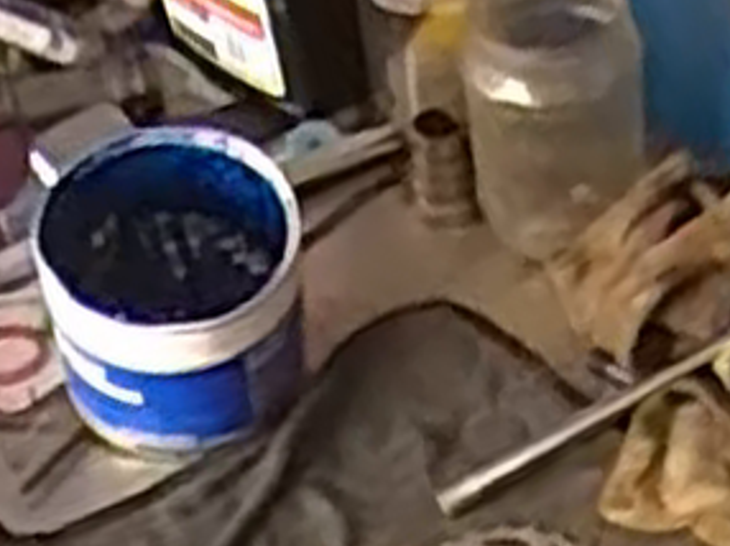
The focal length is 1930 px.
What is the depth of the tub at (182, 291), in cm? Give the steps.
Opposite edges: (165, 125), (165, 456)
Real size ≈ 13.3 cm
Apparent size = 456 - 125 = 331 px
Depth = focal length × real size / apparent size = 1930 × 13.3 / 331 = 77.5 cm
